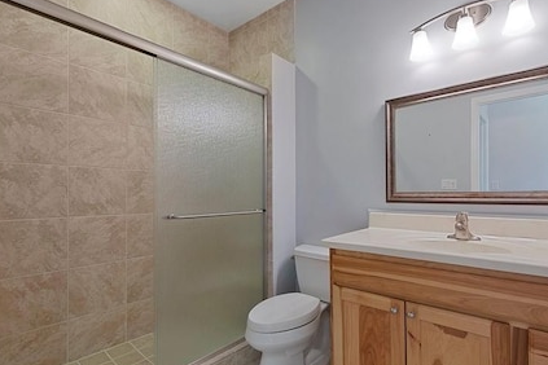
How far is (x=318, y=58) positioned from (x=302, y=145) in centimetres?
59

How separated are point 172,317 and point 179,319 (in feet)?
0.13

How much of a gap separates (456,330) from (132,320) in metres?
2.11

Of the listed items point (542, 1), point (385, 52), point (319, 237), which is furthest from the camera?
point (319, 237)

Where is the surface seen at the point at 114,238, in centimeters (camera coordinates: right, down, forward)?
(-105, 39, 217)

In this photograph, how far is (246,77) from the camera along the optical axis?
2.53 m

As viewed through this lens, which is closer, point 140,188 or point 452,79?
point 452,79

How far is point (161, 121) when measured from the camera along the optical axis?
159 cm

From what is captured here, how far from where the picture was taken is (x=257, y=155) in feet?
6.79

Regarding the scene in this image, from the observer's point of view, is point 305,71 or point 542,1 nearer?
point 542,1

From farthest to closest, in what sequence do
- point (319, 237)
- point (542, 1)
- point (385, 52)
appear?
point (319, 237)
point (385, 52)
point (542, 1)

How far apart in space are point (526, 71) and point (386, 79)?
0.68 m

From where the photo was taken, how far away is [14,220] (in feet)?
6.00

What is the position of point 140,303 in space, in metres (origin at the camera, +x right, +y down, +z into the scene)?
(-0.93, 0.88, 2.27)

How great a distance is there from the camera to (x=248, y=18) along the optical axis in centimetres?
252

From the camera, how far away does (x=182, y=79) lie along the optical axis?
1692 mm

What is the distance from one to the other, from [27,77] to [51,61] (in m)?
0.16

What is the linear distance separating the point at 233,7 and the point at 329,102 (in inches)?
42.6

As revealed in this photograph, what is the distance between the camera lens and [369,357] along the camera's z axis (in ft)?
3.82

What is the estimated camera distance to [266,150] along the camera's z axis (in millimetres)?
2115

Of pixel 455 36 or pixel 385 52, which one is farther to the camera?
pixel 385 52

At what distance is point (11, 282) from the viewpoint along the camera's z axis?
1.80 metres

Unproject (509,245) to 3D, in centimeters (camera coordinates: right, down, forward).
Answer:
(98, 26, 112)
